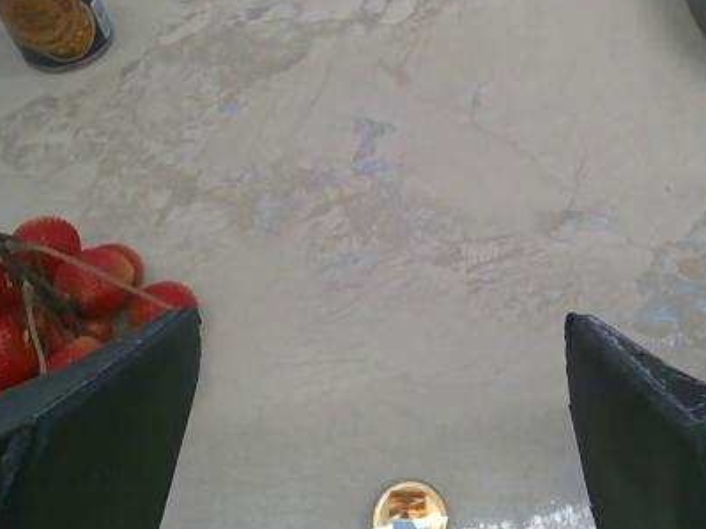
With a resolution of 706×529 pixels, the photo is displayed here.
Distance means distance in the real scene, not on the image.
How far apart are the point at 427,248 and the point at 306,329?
0.093 meters

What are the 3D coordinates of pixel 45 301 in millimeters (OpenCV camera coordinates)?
(-150, 18, 355)

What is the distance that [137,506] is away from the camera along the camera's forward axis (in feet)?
0.397

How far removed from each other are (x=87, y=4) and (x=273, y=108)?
0.165 metres

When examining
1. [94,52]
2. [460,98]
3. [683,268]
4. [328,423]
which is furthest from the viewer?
[94,52]

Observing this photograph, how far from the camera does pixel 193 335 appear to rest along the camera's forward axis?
0.496ft

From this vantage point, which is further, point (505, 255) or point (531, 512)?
point (505, 255)

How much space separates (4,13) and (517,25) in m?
0.393

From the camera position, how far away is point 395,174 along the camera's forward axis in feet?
1.574

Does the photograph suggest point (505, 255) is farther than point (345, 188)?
No

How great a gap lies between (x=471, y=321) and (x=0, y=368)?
25.2 centimetres

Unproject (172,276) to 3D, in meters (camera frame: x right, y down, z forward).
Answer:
(-0.113, 0.007, 0.452)

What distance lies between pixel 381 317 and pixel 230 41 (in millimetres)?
283

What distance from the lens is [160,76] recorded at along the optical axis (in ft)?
1.803

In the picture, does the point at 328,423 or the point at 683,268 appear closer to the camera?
the point at 328,423

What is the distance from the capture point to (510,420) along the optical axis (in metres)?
0.384

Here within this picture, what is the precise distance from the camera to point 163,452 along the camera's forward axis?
0.133m

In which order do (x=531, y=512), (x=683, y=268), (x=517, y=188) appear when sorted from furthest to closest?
(x=517, y=188)
(x=683, y=268)
(x=531, y=512)

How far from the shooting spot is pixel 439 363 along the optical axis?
0.405 metres

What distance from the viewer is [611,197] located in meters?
0.454

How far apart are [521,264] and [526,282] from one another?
1.3cm

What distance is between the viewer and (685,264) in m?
0.422

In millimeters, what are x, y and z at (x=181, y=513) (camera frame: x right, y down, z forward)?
(-88, 129, 376)
